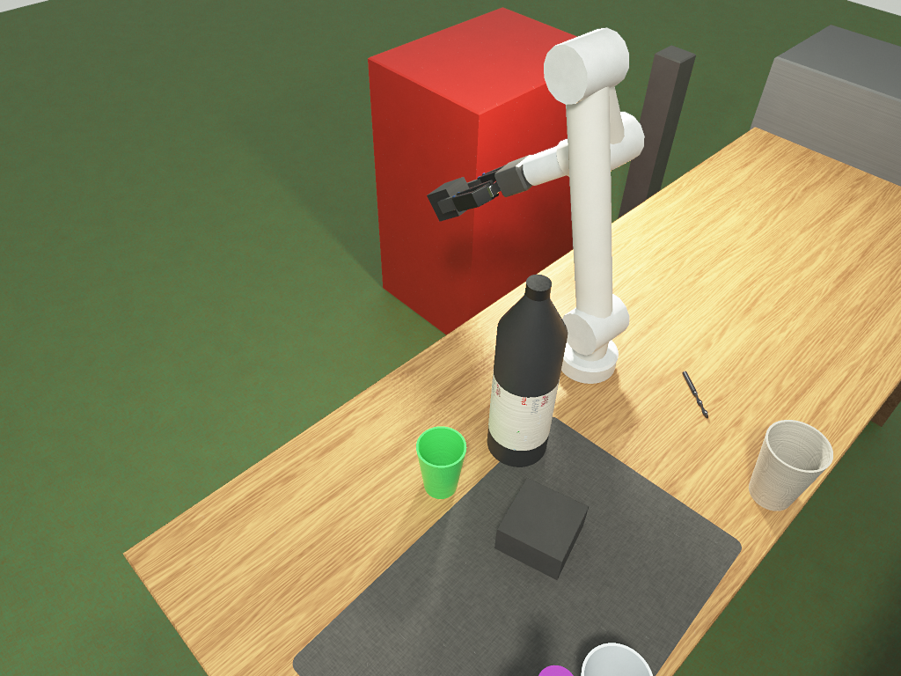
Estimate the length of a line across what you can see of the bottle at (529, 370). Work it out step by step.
Real size ≈ 8.3 cm
Opposite edges: (494, 367), (560, 373)
Size in pixels = sqrt((560 - 494)^2 + (373 - 367)^2) = 66 px
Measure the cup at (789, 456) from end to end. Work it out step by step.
Real size ≈ 12.4 cm
Opposite edges: (750, 495), (816, 430)
Size in pixels = sqrt((816 - 750)^2 + (495 - 430)^2) = 93 px
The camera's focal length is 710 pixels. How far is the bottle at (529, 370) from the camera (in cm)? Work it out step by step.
Depth = focal length * real size / size in pixels = 710 * 8.3 / 66 = 89.3 cm
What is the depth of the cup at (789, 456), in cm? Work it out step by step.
Depth = focal length * real size / size in pixels = 710 * 12.4 / 93 = 94.7 cm
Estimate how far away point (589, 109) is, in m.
0.888
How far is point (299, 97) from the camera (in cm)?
337.4
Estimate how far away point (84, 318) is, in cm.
229.9
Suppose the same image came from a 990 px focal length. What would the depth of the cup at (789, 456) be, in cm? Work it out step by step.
Depth = focal length * real size / size in pixels = 990 * 12.4 / 93 = 132.0 cm
